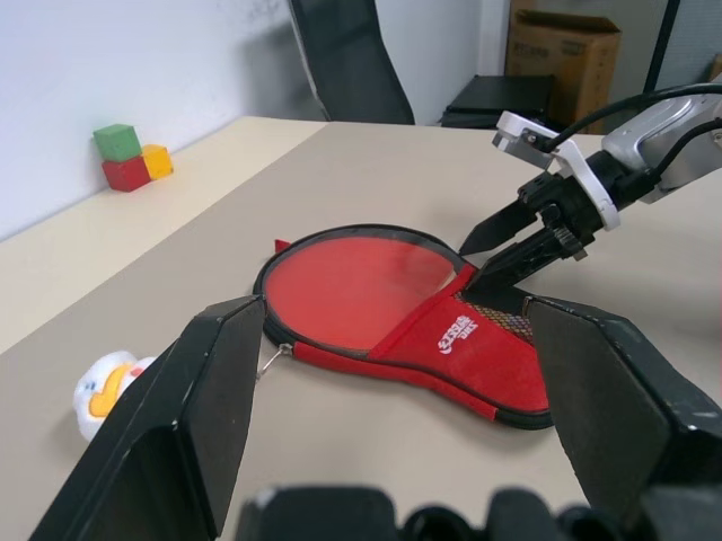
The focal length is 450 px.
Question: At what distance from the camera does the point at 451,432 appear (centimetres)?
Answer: about 25.8 centimetres

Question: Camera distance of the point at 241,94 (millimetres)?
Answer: about 845 millimetres

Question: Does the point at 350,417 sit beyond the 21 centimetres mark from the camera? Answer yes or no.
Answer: yes

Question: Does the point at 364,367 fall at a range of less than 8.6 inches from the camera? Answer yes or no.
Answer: no

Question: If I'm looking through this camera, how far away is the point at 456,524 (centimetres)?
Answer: about 5.1 centimetres

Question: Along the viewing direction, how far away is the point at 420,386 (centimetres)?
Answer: about 28.9 centimetres

